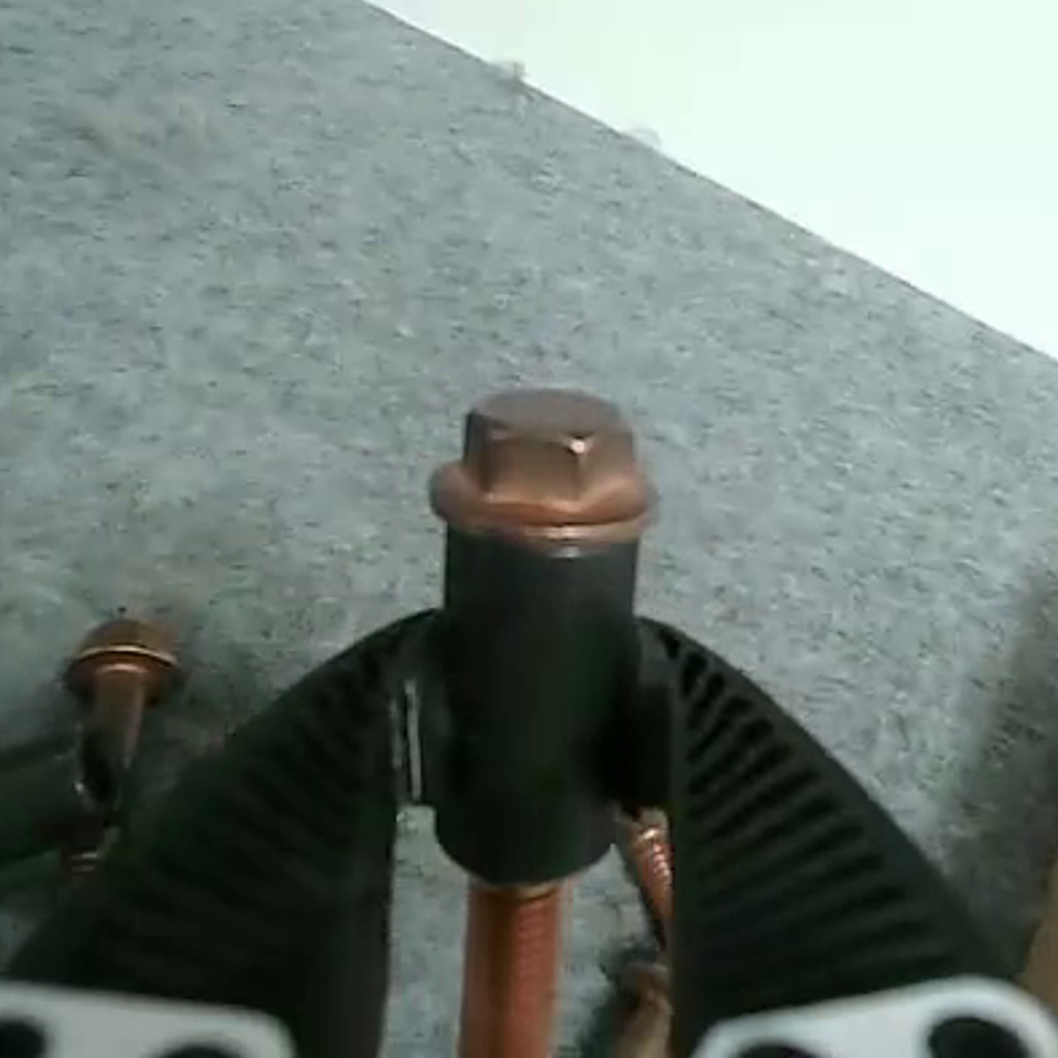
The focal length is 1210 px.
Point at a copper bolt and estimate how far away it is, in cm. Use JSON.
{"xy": [510, 957], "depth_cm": 12.8}
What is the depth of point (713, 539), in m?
0.313
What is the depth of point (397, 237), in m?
0.375
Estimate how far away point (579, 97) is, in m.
0.484
